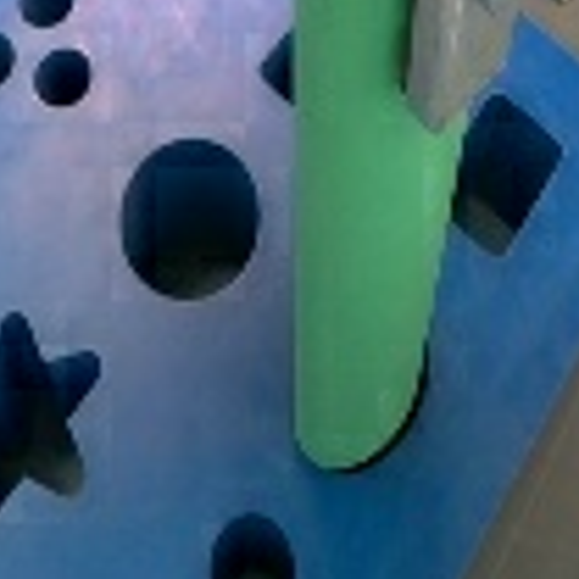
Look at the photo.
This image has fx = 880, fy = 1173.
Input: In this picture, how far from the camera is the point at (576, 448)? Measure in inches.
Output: That's 11.9 inches.
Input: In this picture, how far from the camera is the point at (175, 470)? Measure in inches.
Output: That's 9.6 inches.
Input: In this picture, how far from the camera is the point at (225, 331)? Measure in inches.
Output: That's 10.2 inches.
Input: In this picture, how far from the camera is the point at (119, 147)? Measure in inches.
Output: That's 11.0 inches.
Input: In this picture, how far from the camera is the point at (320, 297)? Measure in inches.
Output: That's 7.4 inches.
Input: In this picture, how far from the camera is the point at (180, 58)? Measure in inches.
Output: That's 11.5 inches.
